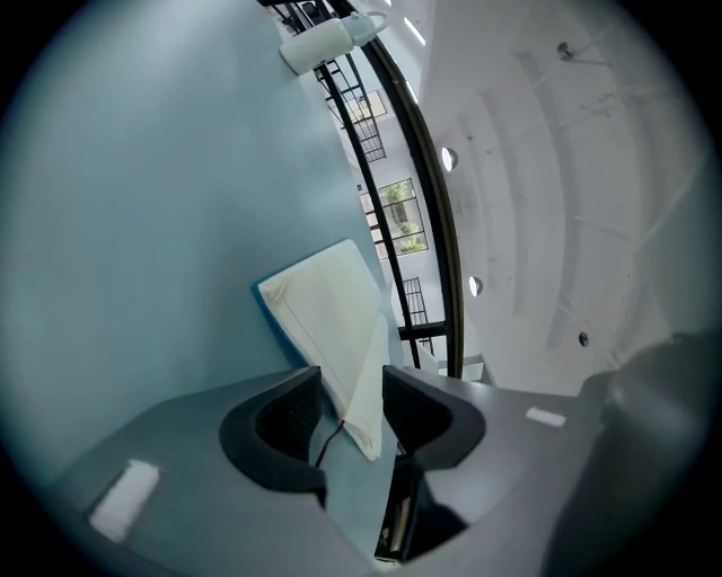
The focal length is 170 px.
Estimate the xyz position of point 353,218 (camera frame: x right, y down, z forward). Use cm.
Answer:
(-0.5, -14.1, 34.9)

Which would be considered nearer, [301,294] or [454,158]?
[301,294]

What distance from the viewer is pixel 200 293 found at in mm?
66

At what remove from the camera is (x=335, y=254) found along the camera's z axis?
214 mm

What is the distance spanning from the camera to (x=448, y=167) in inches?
116.68

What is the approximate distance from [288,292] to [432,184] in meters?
0.568

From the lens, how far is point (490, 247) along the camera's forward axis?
14.065 ft

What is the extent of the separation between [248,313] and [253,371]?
0.112 ft

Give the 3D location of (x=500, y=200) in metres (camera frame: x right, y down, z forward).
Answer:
(3.573, -2.080, 3.206)

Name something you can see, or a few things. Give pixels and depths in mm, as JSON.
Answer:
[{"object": "notebook", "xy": [334, 316], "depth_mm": 171}]

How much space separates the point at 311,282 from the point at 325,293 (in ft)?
0.070

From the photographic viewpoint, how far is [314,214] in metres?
0.196

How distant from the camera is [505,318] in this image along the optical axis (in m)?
3.841

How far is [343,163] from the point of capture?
37.5cm

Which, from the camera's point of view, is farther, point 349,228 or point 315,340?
point 349,228

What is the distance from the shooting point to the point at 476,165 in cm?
348.4

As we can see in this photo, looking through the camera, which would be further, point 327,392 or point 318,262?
point 318,262

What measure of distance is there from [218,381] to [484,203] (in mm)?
5834
